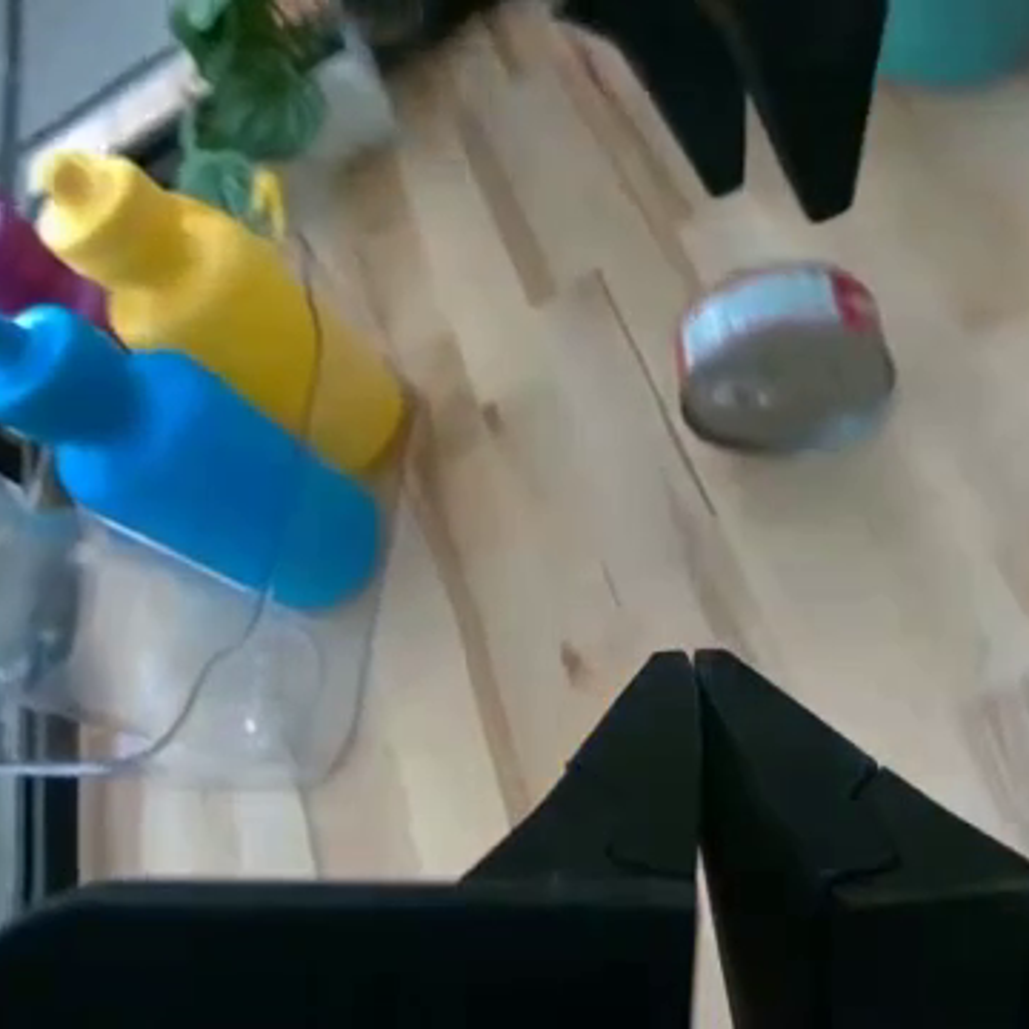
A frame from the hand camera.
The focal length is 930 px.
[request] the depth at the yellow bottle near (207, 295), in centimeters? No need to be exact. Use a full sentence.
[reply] The camera is separated from the yellow bottle near (207, 295) by 38 cm.
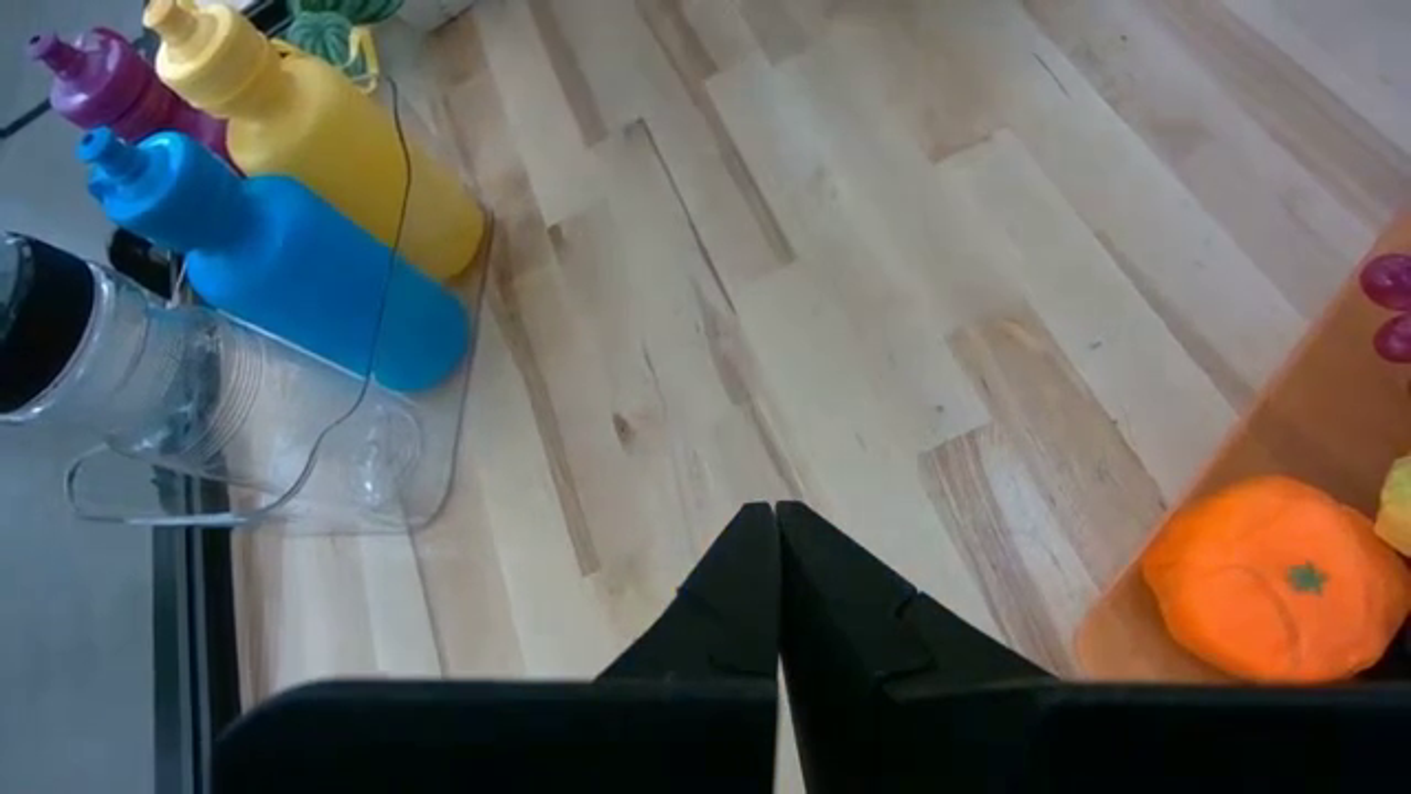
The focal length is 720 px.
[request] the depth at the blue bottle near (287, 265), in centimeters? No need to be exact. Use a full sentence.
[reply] The camera is separated from the blue bottle near (287, 265) by 33 cm.
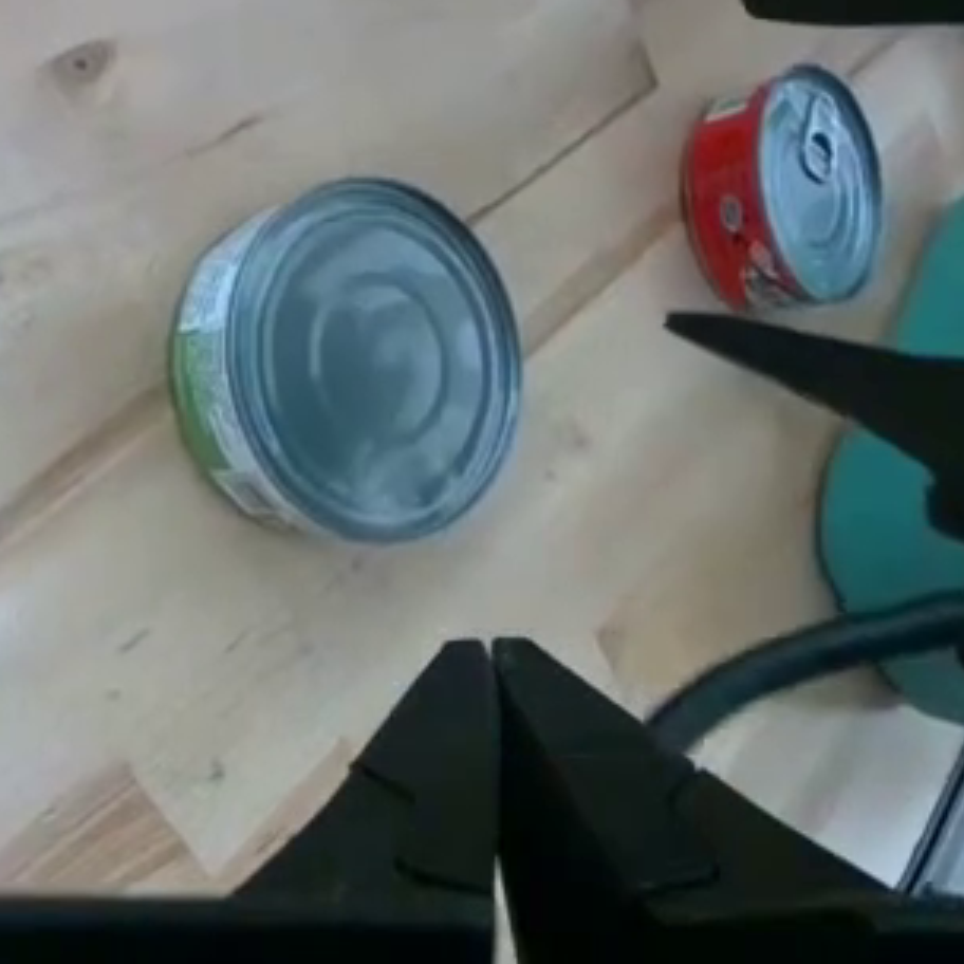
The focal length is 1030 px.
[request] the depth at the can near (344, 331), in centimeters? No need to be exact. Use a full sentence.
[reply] The camera is separated from the can near (344, 331) by 23 cm.
